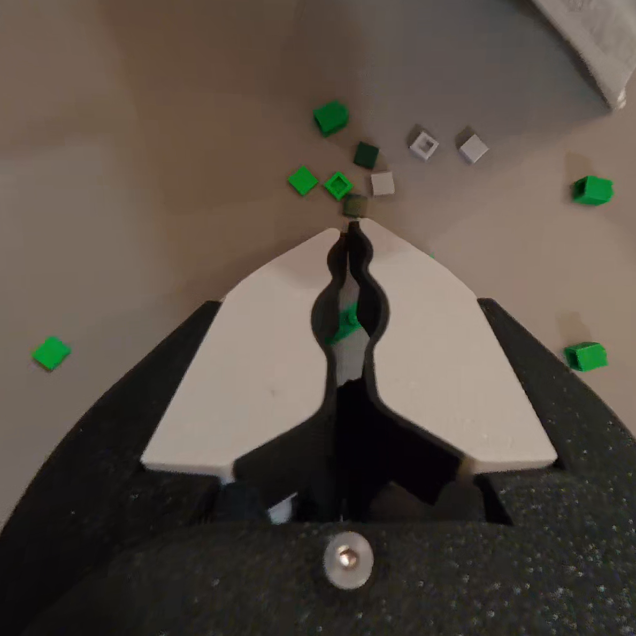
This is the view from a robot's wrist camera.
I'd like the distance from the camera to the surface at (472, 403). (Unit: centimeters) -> 7.3
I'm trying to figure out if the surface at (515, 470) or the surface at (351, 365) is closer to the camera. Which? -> surface at (515, 470)
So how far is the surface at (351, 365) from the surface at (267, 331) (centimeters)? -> 7.2
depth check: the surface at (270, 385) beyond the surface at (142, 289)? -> no
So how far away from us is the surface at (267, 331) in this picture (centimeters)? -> 9.0
